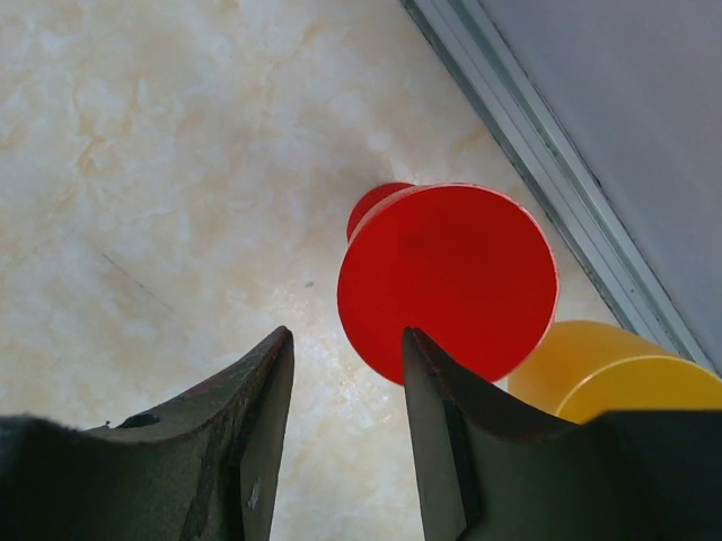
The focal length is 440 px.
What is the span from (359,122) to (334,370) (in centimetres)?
18.7

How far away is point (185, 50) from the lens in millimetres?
298

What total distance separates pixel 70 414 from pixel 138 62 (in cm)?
27.3

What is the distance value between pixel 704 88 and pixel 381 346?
0.20 metres

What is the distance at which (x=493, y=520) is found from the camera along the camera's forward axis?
0.06 meters

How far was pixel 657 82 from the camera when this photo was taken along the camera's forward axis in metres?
0.23

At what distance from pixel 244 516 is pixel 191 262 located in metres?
0.27

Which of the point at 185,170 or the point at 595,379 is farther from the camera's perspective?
the point at 185,170

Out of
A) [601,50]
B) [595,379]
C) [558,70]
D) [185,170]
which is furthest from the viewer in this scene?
[185,170]

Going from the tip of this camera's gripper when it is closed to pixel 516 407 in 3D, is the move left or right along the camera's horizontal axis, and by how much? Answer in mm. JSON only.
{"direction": "right", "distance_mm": 32}

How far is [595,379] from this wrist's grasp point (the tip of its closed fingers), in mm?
112

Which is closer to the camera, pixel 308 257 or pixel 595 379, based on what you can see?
pixel 595 379

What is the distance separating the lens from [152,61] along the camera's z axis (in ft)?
0.98

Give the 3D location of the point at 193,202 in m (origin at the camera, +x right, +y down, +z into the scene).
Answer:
(-0.121, -0.052, 0.318)

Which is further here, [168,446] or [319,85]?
[319,85]

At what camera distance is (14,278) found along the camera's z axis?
12.81 inches

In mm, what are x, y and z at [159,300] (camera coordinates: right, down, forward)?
(-152, 20, 332)

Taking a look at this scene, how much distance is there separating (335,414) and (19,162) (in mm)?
296

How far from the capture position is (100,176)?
31.3 centimetres

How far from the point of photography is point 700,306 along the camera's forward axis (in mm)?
321

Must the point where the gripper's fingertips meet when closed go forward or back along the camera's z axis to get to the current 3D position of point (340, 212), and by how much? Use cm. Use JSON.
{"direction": "forward", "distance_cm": 17.3}

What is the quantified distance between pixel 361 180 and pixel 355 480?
244 mm

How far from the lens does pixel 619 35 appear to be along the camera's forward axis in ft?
0.75

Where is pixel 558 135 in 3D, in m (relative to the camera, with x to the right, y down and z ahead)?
(0.141, -0.099, 0.313)

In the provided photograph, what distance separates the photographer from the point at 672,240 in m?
0.30

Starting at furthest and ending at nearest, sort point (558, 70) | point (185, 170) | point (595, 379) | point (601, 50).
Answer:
1. point (185, 170)
2. point (558, 70)
3. point (601, 50)
4. point (595, 379)

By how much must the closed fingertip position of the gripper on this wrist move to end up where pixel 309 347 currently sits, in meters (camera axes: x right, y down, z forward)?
(-0.036, 0.037, 0.193)
